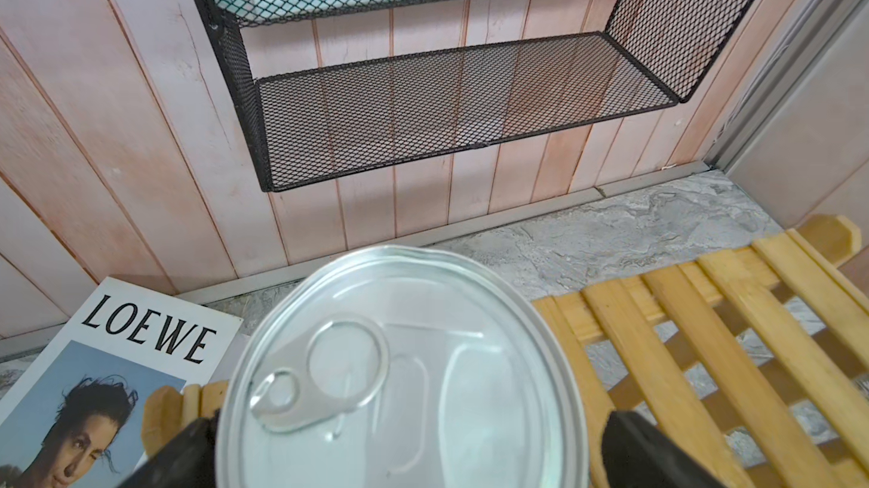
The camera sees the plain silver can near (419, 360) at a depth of nine centimetres.
